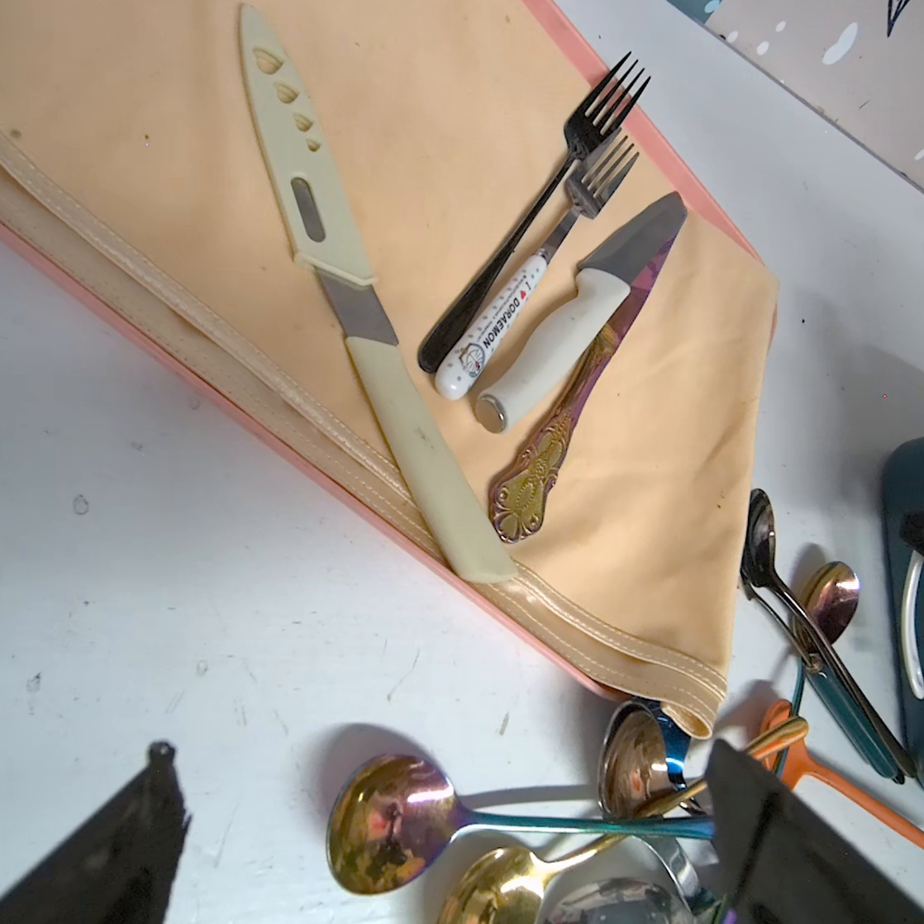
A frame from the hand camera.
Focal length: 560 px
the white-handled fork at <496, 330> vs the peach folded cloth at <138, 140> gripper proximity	The white-handled fork.
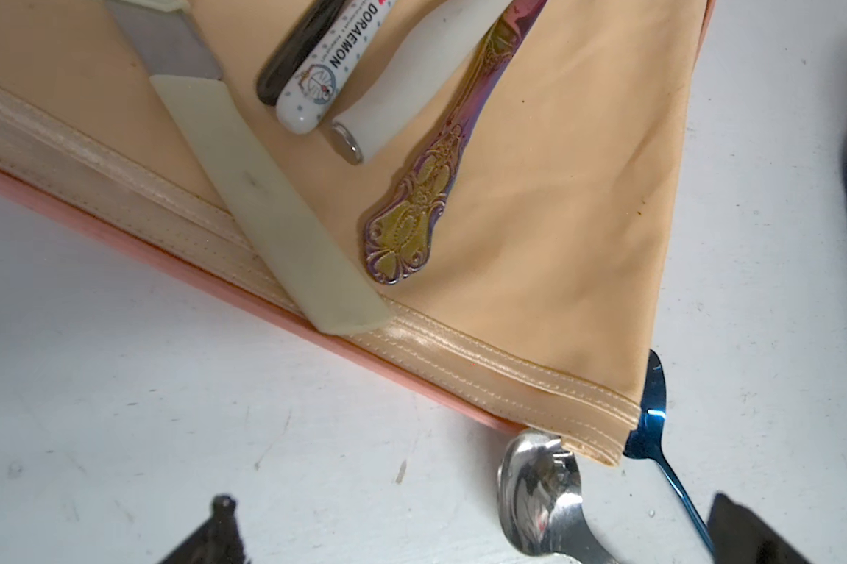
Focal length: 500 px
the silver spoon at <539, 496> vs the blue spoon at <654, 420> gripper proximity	The silver spoon.
